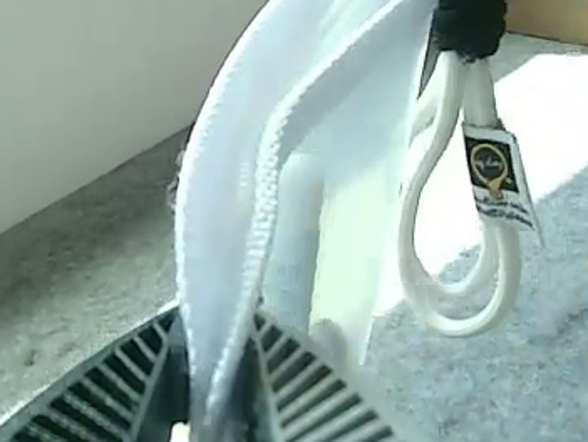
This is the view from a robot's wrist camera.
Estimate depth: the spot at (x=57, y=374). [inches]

15.4 in

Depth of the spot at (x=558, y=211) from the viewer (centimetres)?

42.5 cm

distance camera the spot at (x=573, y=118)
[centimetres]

49.9 cm

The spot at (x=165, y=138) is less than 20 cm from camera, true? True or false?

False

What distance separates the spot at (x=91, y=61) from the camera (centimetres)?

50.6 cm

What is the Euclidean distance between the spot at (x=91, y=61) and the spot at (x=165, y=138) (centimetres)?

8.6 cm

